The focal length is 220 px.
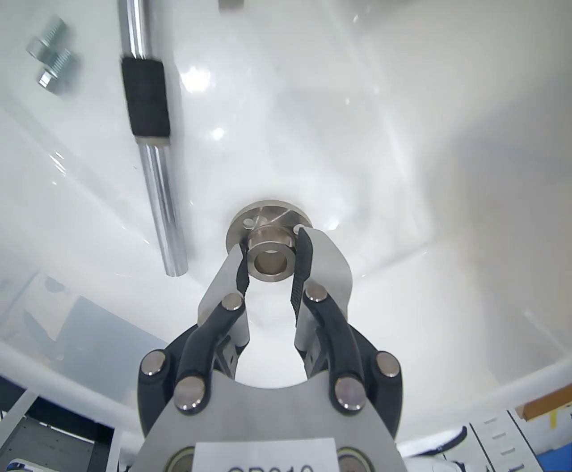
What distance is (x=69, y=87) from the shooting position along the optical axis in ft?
0.369

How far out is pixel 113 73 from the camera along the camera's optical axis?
110 millimetres

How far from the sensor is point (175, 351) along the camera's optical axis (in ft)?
0.241

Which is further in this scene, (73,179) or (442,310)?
(442,310)

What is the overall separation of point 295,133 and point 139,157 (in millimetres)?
99

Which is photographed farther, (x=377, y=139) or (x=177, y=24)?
(x=377, y=139)

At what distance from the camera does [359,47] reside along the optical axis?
0.104 meters

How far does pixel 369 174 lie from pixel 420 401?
393 millimetres

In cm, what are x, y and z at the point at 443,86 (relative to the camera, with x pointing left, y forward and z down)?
(-9.3, 11.2, -8.1)

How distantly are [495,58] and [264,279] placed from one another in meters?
0.184

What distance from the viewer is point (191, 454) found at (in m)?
0.046

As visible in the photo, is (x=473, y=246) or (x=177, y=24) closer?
(x=177, y=24)

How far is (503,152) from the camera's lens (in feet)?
0.425

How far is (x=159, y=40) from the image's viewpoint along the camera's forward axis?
10.3 cm

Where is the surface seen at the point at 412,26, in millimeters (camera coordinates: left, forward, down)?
(-68, 98, -103)

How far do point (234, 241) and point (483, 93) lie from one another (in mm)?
177

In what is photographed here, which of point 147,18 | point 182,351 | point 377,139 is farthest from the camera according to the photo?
point 377,139

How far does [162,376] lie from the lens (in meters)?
0.064

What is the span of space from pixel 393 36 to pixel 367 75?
0.021 m

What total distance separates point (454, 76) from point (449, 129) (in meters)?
0.029

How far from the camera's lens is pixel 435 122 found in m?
0.122

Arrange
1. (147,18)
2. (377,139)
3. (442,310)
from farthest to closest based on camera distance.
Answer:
(442,310) > (377,139) > (147,18)

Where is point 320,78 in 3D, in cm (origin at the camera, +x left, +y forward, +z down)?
(-2.3, 11.2, -8.2)
